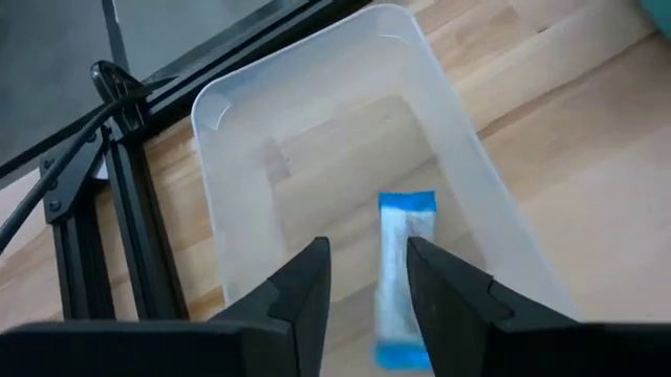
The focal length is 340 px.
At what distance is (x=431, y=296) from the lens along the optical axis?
0.08m

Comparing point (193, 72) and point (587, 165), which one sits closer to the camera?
point (587, 165)

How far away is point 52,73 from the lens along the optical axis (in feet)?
5.73

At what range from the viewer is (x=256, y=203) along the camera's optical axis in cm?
23.6

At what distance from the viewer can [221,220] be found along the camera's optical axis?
190 millimetres

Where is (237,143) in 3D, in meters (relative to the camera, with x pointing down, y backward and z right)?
(-0.035, -0.247, -0.073)

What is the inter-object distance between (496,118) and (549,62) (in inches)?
1.96

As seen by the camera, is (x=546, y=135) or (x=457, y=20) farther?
(x=457, y=20)

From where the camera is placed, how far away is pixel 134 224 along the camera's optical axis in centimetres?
23.4

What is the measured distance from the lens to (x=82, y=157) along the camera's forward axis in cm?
26.0

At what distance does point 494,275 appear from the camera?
184 mm

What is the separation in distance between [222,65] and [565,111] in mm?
239

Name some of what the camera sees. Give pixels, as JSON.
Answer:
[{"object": "clear bin", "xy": [226, 105]}]

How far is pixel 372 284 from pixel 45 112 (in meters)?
2.13

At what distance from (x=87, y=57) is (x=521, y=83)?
2139 millimetres

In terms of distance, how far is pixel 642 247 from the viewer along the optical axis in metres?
0.17

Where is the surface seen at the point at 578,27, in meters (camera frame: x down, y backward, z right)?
(-0.104, -0.212, 0.151)

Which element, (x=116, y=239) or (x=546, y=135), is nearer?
(x=546, y=135)
